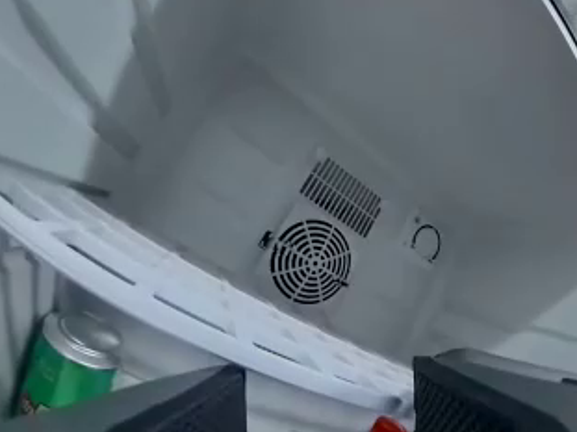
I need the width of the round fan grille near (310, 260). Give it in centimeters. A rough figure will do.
8 cm

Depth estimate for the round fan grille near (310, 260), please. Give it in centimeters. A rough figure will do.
25 cm

